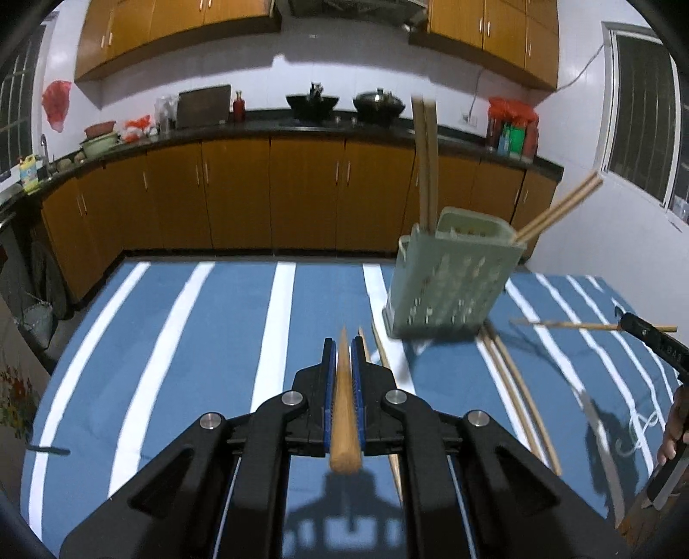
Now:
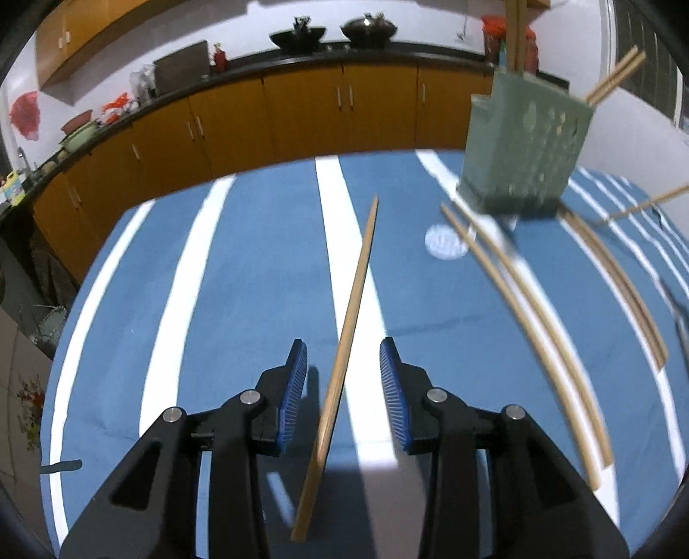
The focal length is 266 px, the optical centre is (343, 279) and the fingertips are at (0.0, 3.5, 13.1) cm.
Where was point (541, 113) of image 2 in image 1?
[454, 262]
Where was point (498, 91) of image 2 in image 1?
[413, 246]
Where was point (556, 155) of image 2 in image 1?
[473, 292]
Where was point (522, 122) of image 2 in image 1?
[433, 271]
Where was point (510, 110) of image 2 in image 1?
[421, 262]
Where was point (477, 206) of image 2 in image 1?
[391, 332]
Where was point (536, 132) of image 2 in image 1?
[448, 277]
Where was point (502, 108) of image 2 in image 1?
[415, 260]
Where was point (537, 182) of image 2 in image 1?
[452, 314]
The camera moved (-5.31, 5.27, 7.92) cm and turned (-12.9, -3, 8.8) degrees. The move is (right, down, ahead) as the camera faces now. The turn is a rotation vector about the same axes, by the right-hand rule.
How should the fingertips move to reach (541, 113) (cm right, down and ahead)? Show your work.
In image 1: (454, 262)
Lens distortion: too large to triangulate
Estimated depth ~ 14.1 cm
Right of the camera ~ 16.4 cm
Down from the camera ~ -13.8 cm
Offset = (right, down, depth) - fingertips = (16.4, -13.8, 14.1) - (0.0, 3.5, 13.1) = (16.4, -17.3, 1.0) cm
Between the fingers? no
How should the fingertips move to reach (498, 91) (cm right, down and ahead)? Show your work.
In image 1: (413, 246)
Lens distortion: too large to triangulate
Estimated depth ~ 14.1 cm
Right of the camera ~ 12.0 cm
Down from the camera ~ -14.6 cm
Offset = (right, down, depth) - fingertips = (12.0, -14.6, 14.1) - (0.0, 3.5, 13.1) = (12.0, -18.1, 1.0) cm
Between the fingers? no
